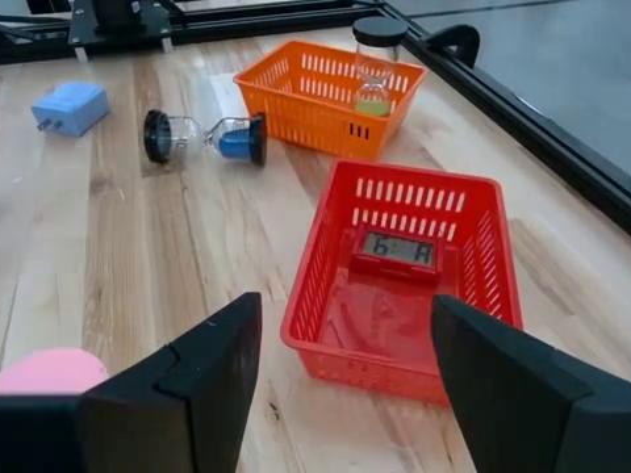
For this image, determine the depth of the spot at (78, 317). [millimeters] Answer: 270 mm
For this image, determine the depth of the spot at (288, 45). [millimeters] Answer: 446 mm
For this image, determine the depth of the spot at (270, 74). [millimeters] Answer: 432 mm
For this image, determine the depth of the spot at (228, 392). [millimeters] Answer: 76 mm
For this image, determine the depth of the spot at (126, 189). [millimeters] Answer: 360 mm
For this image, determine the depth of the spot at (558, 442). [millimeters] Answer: 61 mm
